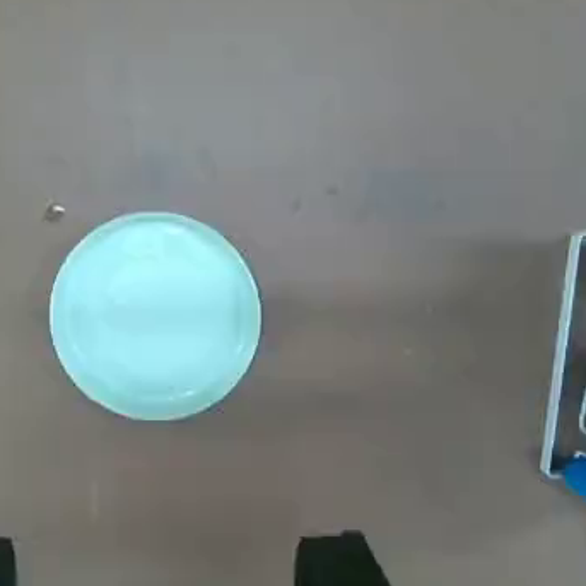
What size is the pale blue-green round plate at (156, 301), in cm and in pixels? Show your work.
Real size ≈ 18.3 cm
Opposite edges: (50, 316), (260, 316)
Size in the image = 260 − 50 = 210 px
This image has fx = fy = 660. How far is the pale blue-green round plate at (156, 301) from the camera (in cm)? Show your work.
Distance from the camera = focal length × real size / size in the image = 660 × 18.3 / 210 = 57.5 cm
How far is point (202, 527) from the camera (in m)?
0.637
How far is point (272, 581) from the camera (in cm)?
64.8
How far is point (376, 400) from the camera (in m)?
0.609
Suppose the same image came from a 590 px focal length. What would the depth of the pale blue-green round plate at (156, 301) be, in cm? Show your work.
Distance from the camera = focal length × real size / size in the image = 590 × 18.3 / 210 = 51.4 cm
